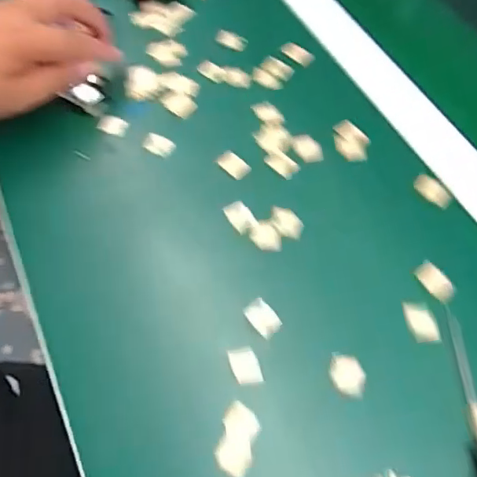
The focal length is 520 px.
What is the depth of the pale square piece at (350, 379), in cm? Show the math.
Endpoints: (348, 356), (348, 396)
Real span ≈ 2.4 cm
Span in the image = 396 - 356 = 40 px
Distance = focal length * real span / span in the image = 520 * 2.4 / 40 = 31.2 cm
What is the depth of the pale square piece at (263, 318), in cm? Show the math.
Endpoints: (249, 304), (275, 333)
Real span ≈ 2.5 cm
Span in the image = sqrt((275 - 249)^2 + (333 - 304)^2) = 39 px
Distance = focal length * real span / span in the image = 520 * 2.5 / 39 = 33.3 cm
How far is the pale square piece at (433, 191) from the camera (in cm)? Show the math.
Endpoints: (417, 176), (448, 207)
Real span ≈ 3.3 cm
Span in the image = sqrt((448 - 417)^2 + (207 - 176)^2) = 44 px
Distance = focal length * real span / span in the image = 520 * 3.3 / 44 = 39.0 cm
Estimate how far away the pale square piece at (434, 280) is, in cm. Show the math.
Endpoints: (421, 264), (451, 300)
Real span ≈ 3.1 cm
Span in the image = sqrt((451 - 421)^2 + (300 - 264)^2) = 47 px
Distance = focal length * real span / span in the image = 520 * 3.1 / 47 = 34.3 cm
